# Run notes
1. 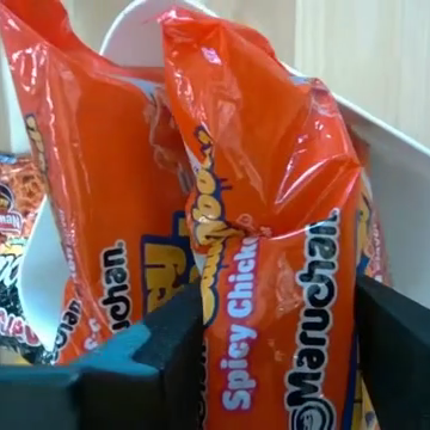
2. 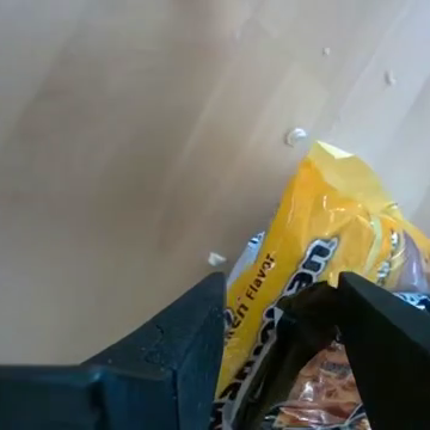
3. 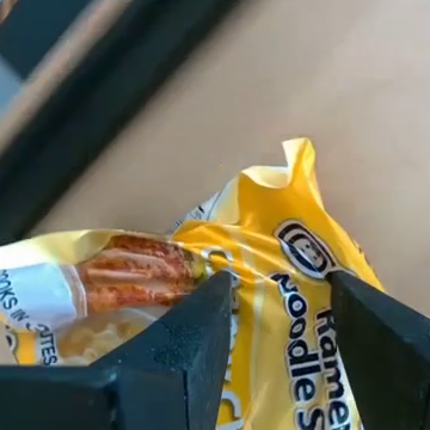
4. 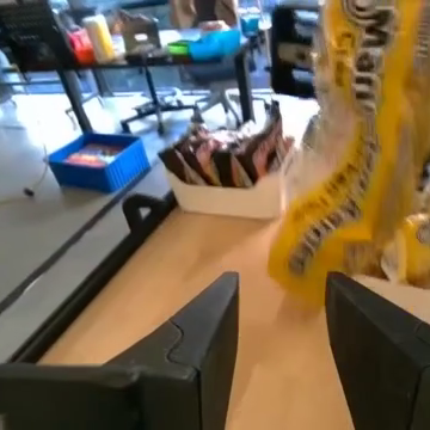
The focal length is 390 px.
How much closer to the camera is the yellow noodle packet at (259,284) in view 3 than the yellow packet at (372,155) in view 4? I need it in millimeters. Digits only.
61
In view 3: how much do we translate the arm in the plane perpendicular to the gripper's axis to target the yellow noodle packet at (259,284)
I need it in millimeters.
6 left, 6 up
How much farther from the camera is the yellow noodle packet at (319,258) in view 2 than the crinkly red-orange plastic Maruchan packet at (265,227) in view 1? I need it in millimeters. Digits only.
20
